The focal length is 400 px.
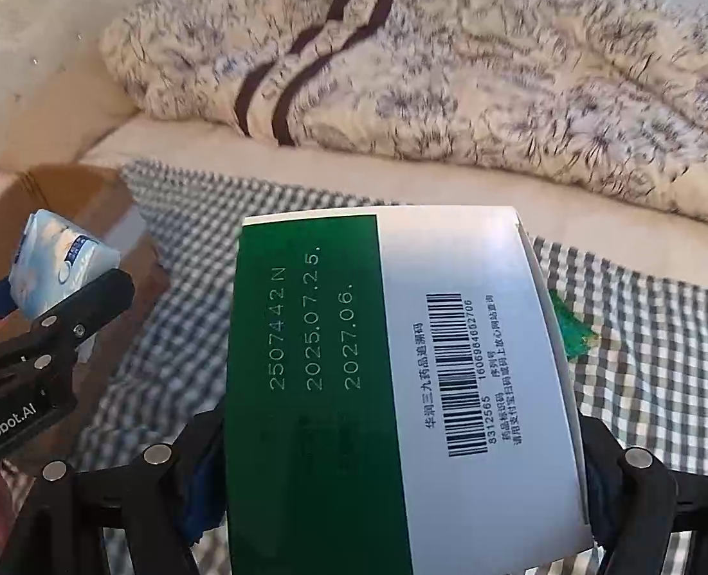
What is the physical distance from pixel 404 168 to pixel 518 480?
19.24 inches

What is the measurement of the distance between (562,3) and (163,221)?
791 millimetres

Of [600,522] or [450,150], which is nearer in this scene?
[600,522]

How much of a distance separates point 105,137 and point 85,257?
0.863 meters

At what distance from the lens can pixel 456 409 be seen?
8.1 cm

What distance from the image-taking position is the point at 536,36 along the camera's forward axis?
1.850 feet

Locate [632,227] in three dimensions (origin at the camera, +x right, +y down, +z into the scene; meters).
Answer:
(0.331, -0.069, 0.387)

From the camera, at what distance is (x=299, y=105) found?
1.851 ft

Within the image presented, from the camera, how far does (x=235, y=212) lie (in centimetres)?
48.9

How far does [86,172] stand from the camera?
32.7 cm

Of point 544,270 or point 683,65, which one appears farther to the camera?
point 683,65

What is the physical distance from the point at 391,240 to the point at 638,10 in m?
0.774

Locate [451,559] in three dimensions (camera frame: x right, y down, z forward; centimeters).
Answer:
(1.8, 5.5, 6.5)

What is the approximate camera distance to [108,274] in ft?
0.469

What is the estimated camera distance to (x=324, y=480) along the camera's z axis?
0.246 ft

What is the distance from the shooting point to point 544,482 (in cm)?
7.1

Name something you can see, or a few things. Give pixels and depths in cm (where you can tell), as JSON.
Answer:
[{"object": "cardboard box", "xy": [78, 204]}, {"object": "tissue pack", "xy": [59, 262], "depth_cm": 14.1}]

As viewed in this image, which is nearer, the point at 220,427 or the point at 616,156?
the point at 220,427
